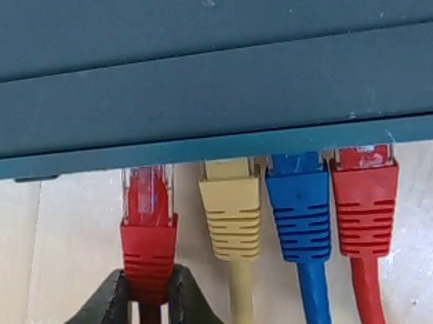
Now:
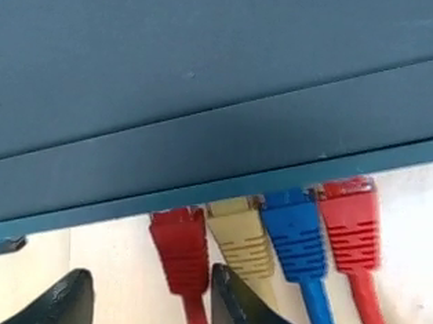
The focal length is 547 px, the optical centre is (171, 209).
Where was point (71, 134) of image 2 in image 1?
[58, 64]
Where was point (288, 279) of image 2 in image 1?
[286, 257]
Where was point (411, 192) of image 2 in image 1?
[427, 175]
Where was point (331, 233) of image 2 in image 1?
[341, 210]
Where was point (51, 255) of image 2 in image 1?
[19, 211]
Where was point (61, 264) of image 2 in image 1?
[29, 222]
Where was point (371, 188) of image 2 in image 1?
[394, 163]
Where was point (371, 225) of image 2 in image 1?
[389, 205]
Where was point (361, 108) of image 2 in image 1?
[406, 63]
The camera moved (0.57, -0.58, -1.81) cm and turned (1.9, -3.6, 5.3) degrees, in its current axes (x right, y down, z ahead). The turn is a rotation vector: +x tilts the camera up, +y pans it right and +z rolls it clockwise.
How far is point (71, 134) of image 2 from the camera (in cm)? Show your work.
Match in image 1: (58, 64)
Lens distortion: small
Without the rotation = (58, 64) rotated by (-1.9, 3.6, -5.3) degrees = (82, 94)
Parallax in y = 94 - 134 = -40 px
Pixels from centre = 94 - 209 = -115 px
Depth = (focal length * move down - pixels from centre * move ahead) / parallax = (547 * (-0.58) - (-115) * (-1.81)) / (-40) = (-317.26 - 208.15) / (-40) = -525.41 / (-40) = 13.1 cm
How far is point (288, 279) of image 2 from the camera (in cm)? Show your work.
Match in image 1: (286, 257)
Lens distortion: small
Without the rotation = (286, 257) rotated by (-1.9, 3.6, -5.3) degrees = (328, 264)
Parallax in x = 328 - 288 = 40 px
Pixels from centre = 328 - 171 = 157 px
Depth = (focal length * move right - pixels from centre * move ahead) / parallax = (547 * 0.57 - 157 * (-1.81)) / 40 = (311.79 - (-284.17)) / 40 = 595.96 / 40 = 14.9 cm
